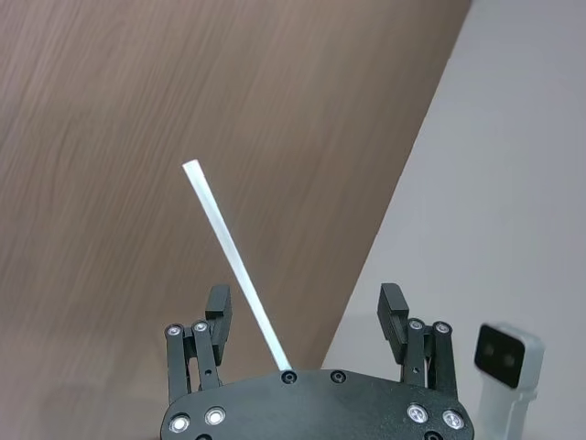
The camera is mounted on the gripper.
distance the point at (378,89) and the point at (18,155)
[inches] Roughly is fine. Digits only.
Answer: 21
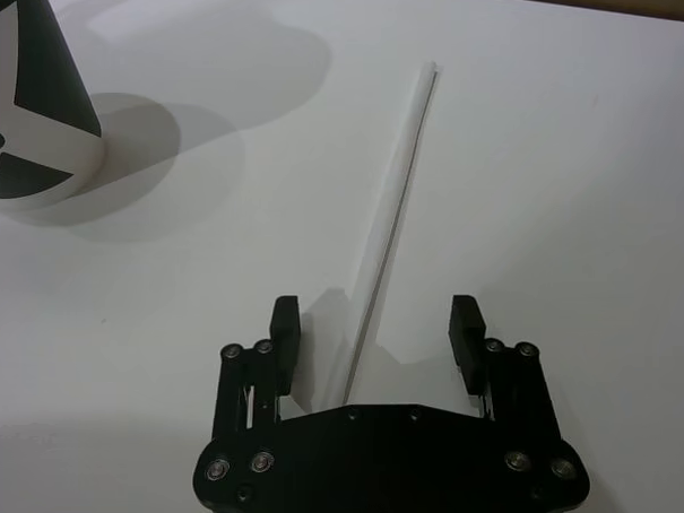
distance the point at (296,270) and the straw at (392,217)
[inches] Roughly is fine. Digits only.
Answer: 2
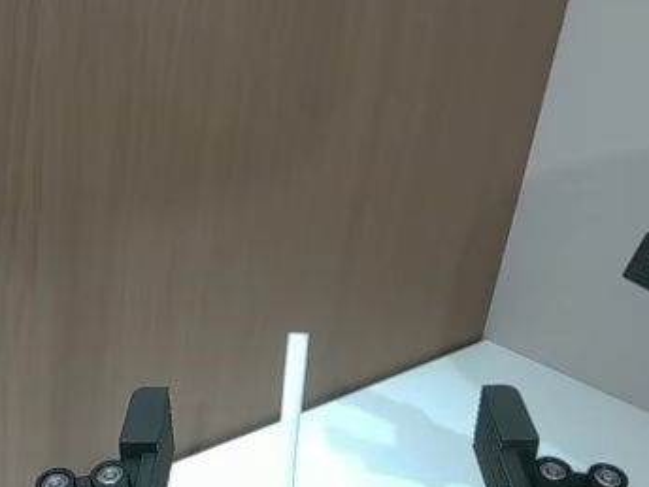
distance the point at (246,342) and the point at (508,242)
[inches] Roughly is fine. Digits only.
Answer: 15
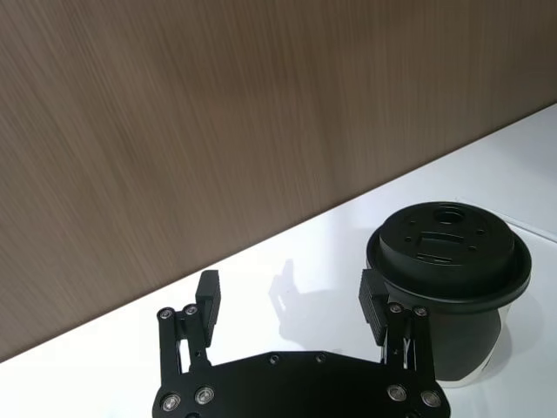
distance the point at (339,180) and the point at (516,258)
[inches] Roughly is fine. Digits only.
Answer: 11
